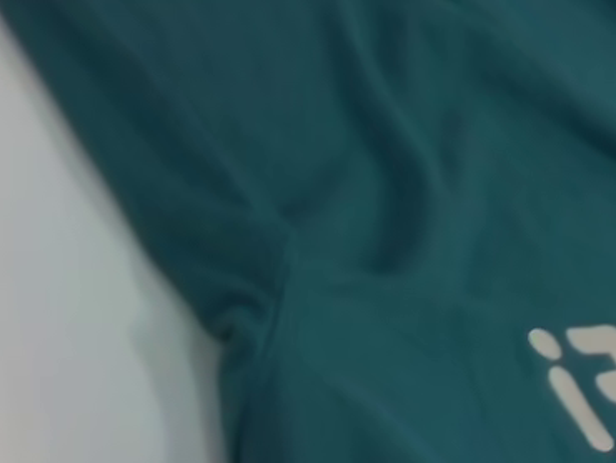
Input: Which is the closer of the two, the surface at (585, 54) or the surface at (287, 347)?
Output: the surface at (287, 347)
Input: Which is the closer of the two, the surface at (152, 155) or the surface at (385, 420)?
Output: the surface at (385, 420)
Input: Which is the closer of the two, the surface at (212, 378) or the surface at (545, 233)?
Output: the surface at (212, 378)
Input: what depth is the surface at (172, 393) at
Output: ~26.5 centimeters
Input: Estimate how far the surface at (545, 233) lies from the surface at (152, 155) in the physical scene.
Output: ~16.9 centimeters
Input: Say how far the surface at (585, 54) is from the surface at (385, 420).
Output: ~35.6 centimeters
